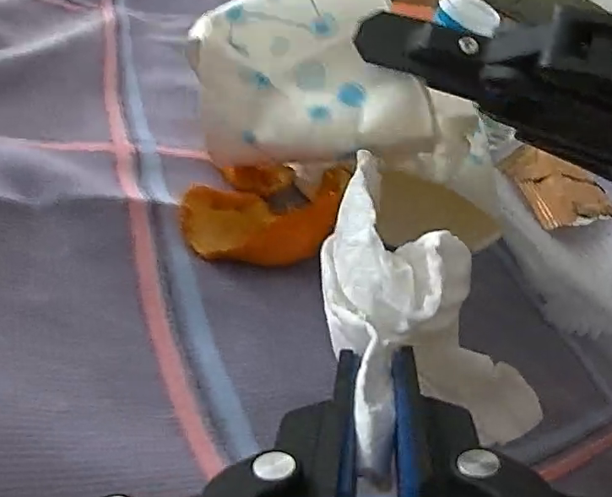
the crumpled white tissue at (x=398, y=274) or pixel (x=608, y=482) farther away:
pixel (x=608, y=482)
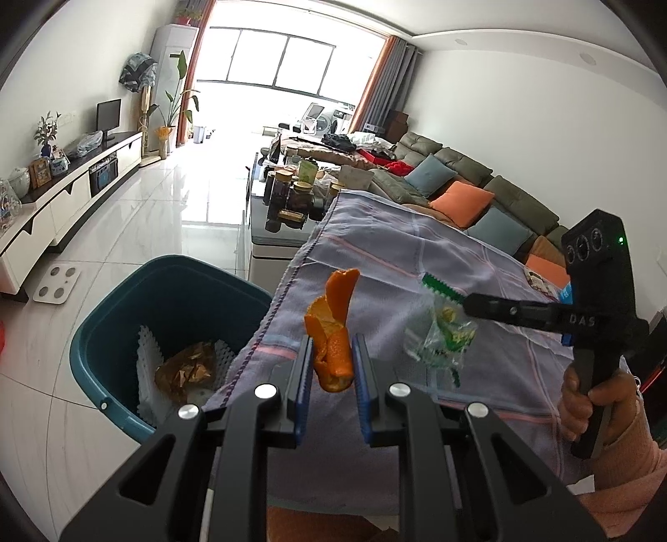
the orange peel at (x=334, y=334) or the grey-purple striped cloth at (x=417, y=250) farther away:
grey-purple striped cloth
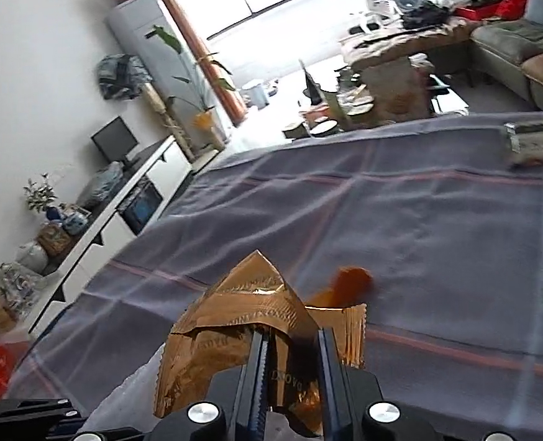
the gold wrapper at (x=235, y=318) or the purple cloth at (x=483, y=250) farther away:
purple cloth
